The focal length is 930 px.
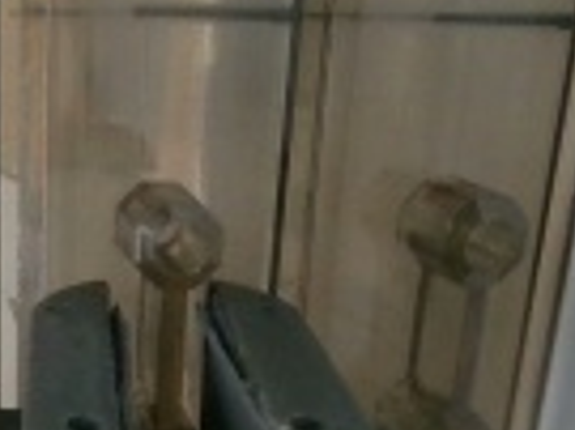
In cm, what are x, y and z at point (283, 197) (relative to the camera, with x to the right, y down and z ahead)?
(-0.1, -0.2, 9.4)

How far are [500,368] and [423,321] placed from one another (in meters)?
0.020

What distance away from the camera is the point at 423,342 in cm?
10.2

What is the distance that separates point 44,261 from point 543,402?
0.235ft

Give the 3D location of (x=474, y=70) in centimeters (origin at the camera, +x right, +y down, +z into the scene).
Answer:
(2.0, -1.6, 11.3)

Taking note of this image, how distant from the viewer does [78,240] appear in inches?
3.42

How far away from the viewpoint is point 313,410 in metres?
0.076

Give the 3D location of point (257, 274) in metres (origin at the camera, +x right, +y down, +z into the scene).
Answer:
(-0.003, 0.006, 0.095)

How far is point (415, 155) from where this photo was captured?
11.3 cm

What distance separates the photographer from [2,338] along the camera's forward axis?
0.086 m

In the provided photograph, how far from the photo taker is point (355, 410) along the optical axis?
0.077 meters

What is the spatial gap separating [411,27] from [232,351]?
45 mm

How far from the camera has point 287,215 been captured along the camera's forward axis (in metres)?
0.094

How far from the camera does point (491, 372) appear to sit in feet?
0.388

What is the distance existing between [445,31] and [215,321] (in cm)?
4.4

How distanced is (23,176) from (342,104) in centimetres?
4.0

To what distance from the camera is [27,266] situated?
0.280 ft
